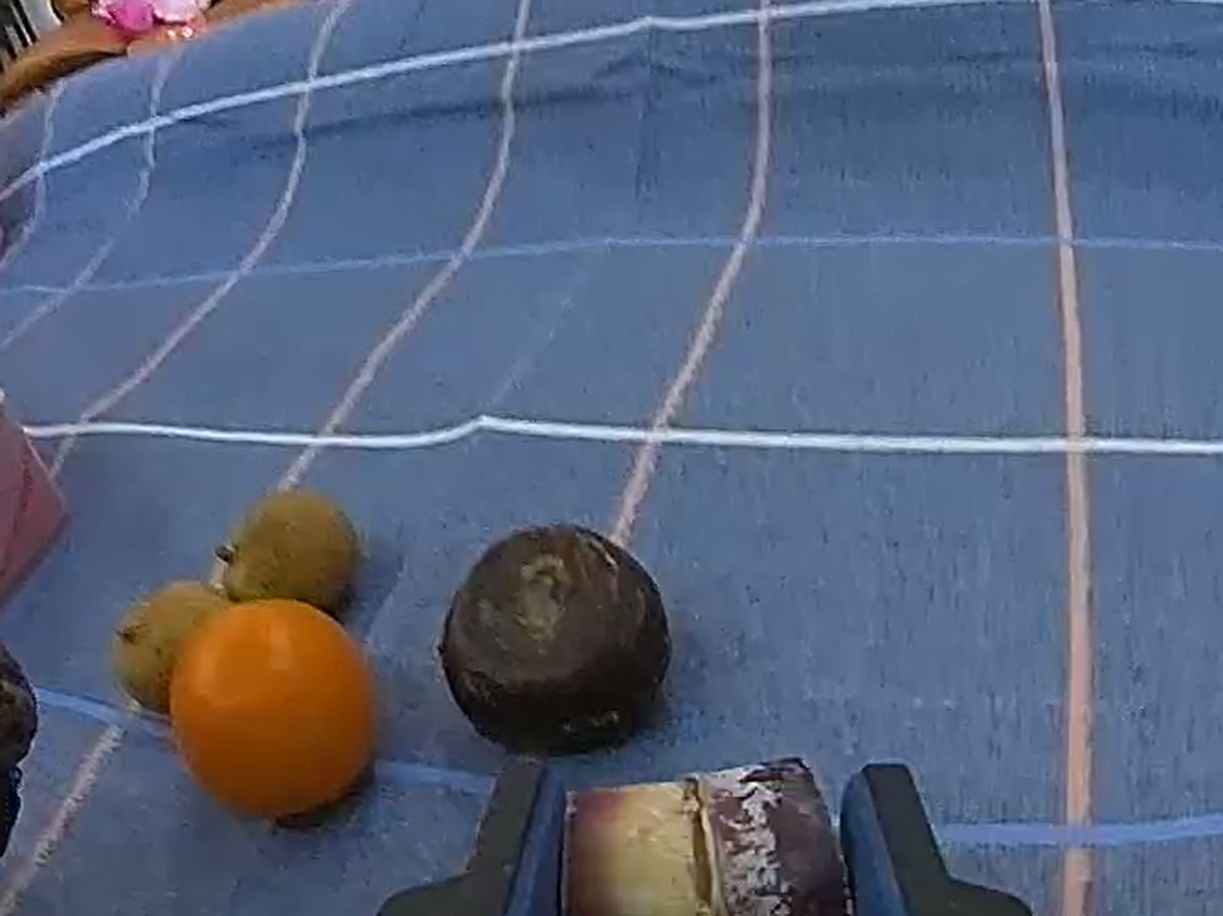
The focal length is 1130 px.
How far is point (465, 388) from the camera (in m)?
0.274
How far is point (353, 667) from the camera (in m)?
0.179
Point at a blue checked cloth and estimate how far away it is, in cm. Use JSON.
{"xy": [1051, 270], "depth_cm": 27.3}
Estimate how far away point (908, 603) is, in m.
0.196
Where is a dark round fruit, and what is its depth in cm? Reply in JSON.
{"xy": [555, 641], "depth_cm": 17.7}
